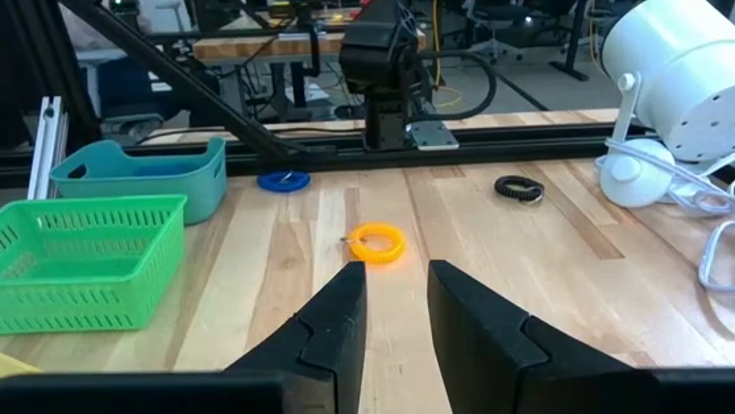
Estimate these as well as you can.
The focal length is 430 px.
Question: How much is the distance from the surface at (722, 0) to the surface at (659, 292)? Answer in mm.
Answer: Close to 5047 millimetres.

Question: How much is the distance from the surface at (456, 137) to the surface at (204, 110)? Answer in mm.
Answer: Close to 311 millimetres.

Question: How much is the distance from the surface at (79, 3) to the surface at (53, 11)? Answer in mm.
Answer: Close to 32 millimetres.

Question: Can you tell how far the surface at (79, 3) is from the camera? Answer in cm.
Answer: It's roughly 41.6 centimetres from the lens.

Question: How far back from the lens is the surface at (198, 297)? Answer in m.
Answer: It's about 0.331 metres away.

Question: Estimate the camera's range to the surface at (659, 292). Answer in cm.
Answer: Around 32.3 centimetres.

